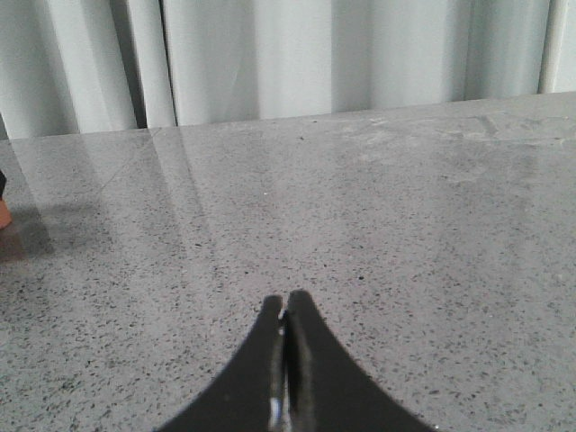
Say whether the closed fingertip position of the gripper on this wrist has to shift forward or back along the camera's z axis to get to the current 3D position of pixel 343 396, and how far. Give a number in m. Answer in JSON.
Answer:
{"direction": "back", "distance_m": 0.047}

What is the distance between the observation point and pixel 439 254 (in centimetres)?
29.4

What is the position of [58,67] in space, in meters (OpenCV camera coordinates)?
(-0.331, -0.202, 0.653)

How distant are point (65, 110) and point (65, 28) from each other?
5.15 inches

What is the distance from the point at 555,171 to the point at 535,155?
1.73 inches

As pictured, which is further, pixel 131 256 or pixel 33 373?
pixel 131 256

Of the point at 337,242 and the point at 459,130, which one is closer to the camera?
the point at 337,242

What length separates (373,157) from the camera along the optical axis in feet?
1.555

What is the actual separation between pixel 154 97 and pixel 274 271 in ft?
1.451

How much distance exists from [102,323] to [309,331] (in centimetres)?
20.7

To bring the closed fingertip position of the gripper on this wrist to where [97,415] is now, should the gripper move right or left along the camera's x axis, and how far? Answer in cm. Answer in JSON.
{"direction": "left", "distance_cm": 8.7}

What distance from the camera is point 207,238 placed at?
1.122 feet

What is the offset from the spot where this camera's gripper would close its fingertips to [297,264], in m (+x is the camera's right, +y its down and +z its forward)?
(0.005, 0.008, 0.182)

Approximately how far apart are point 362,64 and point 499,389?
529 mm

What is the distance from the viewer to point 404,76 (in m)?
0.643

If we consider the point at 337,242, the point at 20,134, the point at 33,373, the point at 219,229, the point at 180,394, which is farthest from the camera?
the point at 20,134

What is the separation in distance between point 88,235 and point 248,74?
14.39 inches

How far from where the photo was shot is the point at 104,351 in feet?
0.781

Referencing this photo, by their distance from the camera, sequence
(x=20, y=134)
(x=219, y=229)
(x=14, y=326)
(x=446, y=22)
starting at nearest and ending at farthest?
(x=14, y=326) → (x=219, y=229) → (x=446, y=22) → (x=20, y=134)

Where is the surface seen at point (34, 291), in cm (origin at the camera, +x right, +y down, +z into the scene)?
(-16.6, 5.7, 29.6)

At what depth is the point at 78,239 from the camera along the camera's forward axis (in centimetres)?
35.7

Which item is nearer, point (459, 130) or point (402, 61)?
point (459, 130)

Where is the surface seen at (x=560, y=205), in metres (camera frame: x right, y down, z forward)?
(0.209, 0.000, 0.339)

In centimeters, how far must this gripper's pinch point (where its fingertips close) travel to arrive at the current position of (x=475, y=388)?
12.3

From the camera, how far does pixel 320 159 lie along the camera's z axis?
0.480m

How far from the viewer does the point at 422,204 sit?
1.184ft

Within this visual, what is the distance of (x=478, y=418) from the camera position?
7.20 inches
